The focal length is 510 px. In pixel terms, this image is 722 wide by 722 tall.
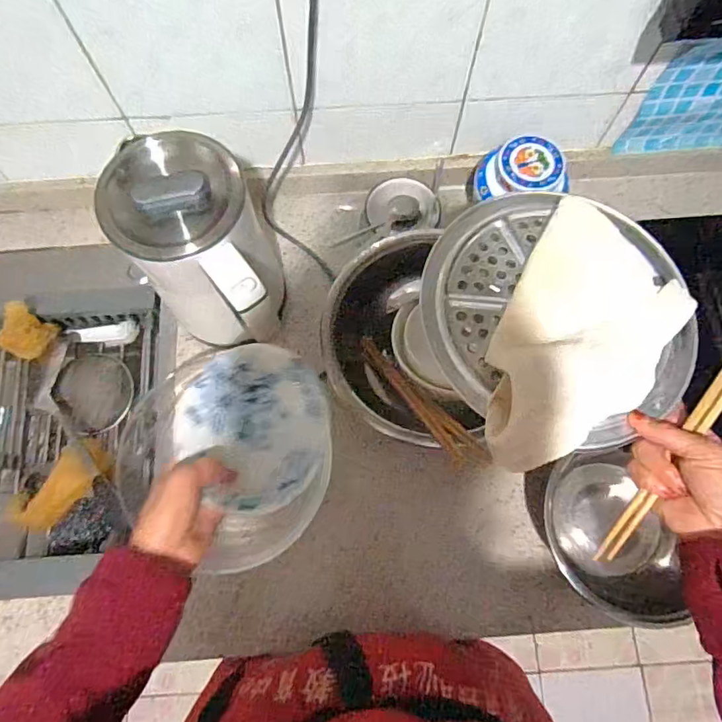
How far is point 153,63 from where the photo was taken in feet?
1.777

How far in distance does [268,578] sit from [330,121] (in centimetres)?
56.2

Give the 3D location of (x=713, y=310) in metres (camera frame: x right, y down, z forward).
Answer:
(0.469, -0.067, 0.682)

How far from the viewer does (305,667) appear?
439 millimetres

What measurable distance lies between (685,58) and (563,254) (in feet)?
1.206

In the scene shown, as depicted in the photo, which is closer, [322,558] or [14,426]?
[322,558]

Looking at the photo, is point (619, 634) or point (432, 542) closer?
point (432, 542)

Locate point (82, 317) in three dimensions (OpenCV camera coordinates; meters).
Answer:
(-0.414, -0.065, 0.763)

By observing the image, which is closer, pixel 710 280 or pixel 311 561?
pixel 311 561

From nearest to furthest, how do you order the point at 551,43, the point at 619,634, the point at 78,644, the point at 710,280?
1. the point at 78,644
2. the point at 551,43
3. the point at 710,280
4. the point at 619,634

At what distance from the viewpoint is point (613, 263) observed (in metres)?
0.418

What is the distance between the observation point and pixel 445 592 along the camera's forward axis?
23.56 inches

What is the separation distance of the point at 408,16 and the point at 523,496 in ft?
1.773

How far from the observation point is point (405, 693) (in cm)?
41.4

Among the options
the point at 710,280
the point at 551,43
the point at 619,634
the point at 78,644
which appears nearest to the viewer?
the point at 78,644

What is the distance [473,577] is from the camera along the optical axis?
1.970 feet

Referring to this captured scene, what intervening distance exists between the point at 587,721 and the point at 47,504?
144.4 centimetres

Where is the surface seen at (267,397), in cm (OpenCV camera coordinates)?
(-8.6, 3.4, 47.4)

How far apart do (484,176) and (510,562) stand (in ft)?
1.539

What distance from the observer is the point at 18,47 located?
1.724 ft

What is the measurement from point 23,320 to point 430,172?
58.0 centimetres

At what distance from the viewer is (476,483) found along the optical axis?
632 mm

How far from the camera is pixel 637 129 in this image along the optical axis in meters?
0.677
